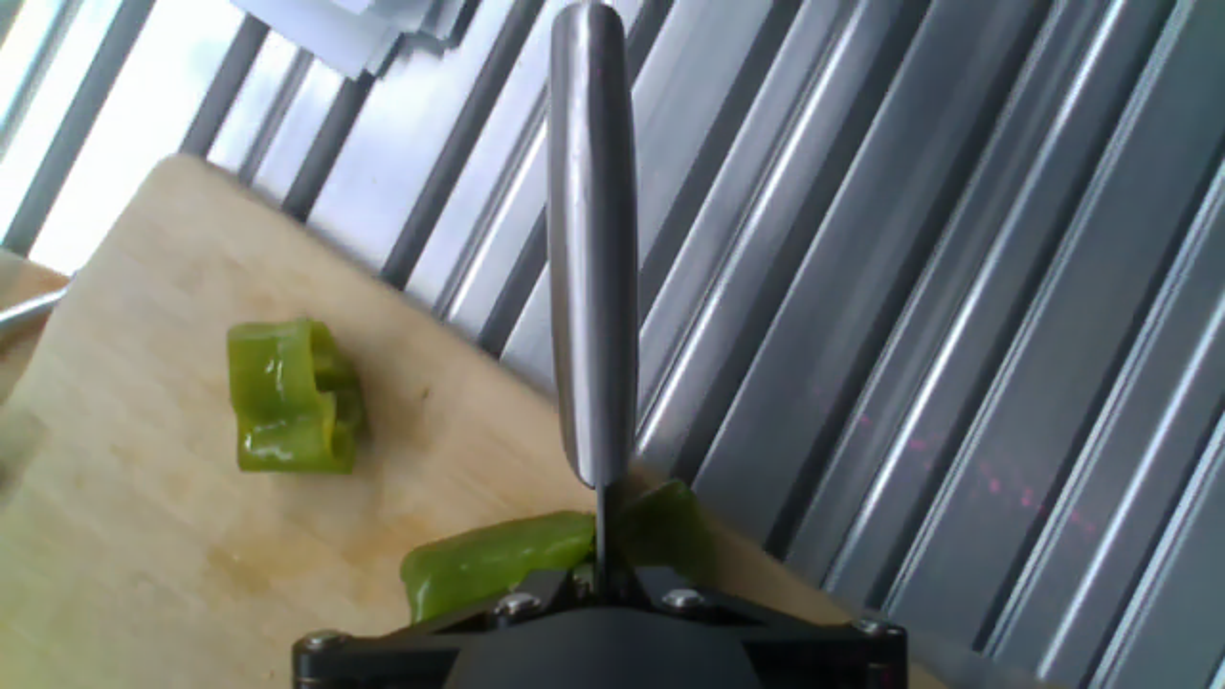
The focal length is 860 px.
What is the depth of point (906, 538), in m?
0.297
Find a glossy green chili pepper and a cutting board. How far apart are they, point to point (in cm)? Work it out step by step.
Glossy green chili pepper: at (295, 393), depth ~ 25.5 cm
Cutting board: at (180, 561), depth ~ 27.7 cm
Offset in the image plane ~ 7.1 cm
Depth offset = 27.7 - 25.5 = 2.2 cm
Distance = sqrt(offset in the image plane**2 + depth offset**2) = sqrt(7.1**2 + 2.2**2) = 7.4 cm
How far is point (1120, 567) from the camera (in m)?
0.297
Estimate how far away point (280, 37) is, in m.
0.298
